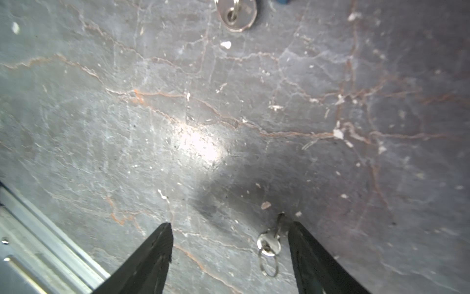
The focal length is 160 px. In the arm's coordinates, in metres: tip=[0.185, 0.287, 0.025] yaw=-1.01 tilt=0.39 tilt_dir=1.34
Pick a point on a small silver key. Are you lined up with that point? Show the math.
Small silver key: at (237, 11)
Where the gripper would land: (235, 218)
Offset right in the picture ≈ 0.002 m
Offset up in the picture ≈ 0.110 m
Picture right, in the arm's axes = (cos(yaw), sin(yaw)) = (cos(-1.01), sin(-1.01)) = (0.532, -0.847)
Picture up, in the arm's axes = (-sin(yaw), cos(yaw)) = (0.847, 0.532)
Move = offset right * picture right + offset up * picture up = 0.002 * (0.532, -0.847) + 0.110 * (0.847, 0.532) = (0.094, 0.057) m
Goal = tip + move = (0.185, 0.287) + (0.094, 0.057) = (0.279, 0.344) m
Distance to move = sqrt(0.094^2 + 0.057^2) = 0.110 m
Lined up (within 0.02 m)? 0.110 >= 0.02, so no
